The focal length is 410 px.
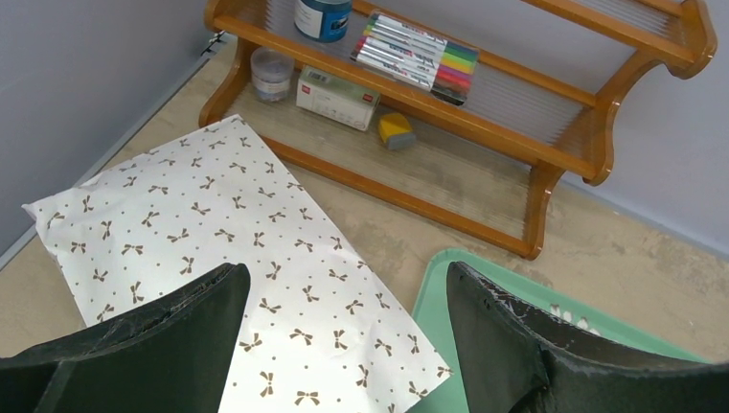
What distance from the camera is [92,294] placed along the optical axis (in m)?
0.336

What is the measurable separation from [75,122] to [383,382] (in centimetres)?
46.5

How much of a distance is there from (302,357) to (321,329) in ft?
0.089

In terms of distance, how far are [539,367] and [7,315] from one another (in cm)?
52.2

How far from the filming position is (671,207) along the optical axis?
25.50 inches

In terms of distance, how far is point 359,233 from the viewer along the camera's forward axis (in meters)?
0.543

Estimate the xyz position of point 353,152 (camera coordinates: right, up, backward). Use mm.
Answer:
(-17, 78, -604)

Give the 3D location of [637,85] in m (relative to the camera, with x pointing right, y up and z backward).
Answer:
(0.349, 0.154, -0.519)

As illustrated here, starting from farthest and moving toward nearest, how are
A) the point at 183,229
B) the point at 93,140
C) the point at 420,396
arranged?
the point at 93,140 → the point at 183,229 → the point at 420,396

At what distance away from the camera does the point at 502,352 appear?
91 mm

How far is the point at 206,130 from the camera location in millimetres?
476

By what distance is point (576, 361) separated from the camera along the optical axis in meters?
0.064

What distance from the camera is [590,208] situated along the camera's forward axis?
65.7cm

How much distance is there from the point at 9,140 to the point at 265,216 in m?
0.286

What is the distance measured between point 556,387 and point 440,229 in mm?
513

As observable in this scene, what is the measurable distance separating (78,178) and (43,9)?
209 mm

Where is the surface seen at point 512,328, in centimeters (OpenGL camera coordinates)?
(3.1, -2.6, -8.7)

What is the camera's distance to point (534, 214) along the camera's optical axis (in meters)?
0.592

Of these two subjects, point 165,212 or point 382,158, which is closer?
point 165,212

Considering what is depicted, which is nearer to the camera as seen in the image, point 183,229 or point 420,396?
point 420,396

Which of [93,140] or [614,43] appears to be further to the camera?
[93,140]

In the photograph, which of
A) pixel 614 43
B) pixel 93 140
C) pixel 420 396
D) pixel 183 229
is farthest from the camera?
pixel 93 140

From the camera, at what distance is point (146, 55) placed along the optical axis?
558 millimetres
